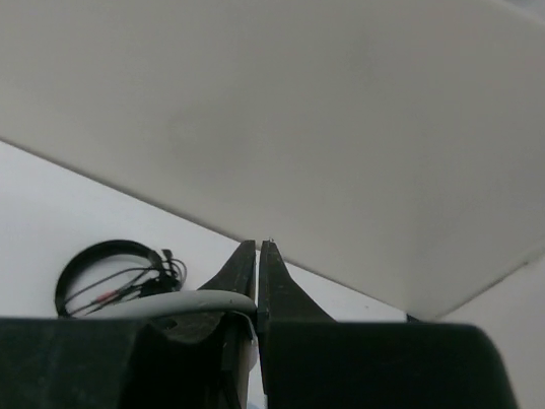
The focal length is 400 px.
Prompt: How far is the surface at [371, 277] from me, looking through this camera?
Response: 75.3 centimetres

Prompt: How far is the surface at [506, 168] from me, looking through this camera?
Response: 51.9 centimetres

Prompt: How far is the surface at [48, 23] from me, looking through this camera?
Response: 50.1 centimetres

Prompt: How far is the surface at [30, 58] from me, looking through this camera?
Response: 54.5 centimetres

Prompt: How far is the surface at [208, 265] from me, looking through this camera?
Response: 69.9 centimetres

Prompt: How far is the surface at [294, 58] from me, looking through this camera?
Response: 46.9 centimetres

